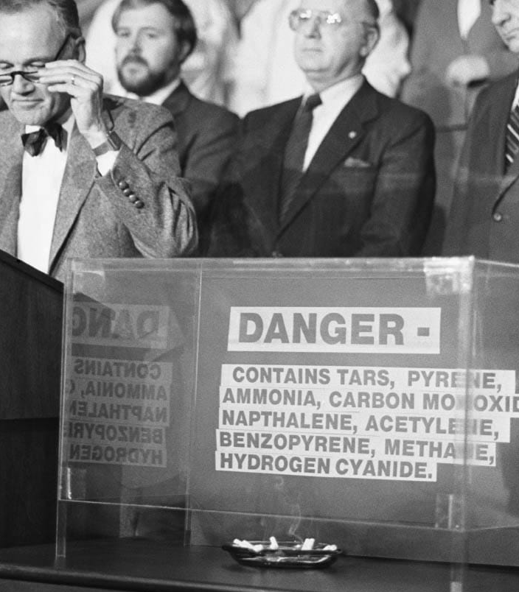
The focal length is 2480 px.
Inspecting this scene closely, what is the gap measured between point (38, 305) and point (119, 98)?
1.43m

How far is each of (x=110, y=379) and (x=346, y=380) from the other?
48 centimetres

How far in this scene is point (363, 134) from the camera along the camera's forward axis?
7.55 metres

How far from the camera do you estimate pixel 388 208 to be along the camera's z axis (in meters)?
7.34

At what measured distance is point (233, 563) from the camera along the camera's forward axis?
11.5ft

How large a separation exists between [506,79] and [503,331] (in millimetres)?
3893

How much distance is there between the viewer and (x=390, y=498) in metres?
3.42

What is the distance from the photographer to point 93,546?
3.77m

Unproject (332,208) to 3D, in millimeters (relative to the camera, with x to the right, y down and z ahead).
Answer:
(221, -268, 7548)

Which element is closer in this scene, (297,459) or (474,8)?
(297,459)

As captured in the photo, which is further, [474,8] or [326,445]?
[474,8]

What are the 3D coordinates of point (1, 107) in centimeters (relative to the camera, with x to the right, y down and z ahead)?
(-93, -68, 891)

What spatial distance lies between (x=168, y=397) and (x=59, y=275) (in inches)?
51.8

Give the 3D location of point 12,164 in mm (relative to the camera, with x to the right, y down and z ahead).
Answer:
(-540, -288, 5428)

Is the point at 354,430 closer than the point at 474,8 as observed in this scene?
Yes

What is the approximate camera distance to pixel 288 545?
350 centimetres

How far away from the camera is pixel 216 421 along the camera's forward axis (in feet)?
11.9

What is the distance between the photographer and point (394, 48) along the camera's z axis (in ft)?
25.7

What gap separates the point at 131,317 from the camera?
12.5 feet

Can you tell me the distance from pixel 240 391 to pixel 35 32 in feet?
5.36

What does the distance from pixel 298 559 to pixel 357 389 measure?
0.84ft
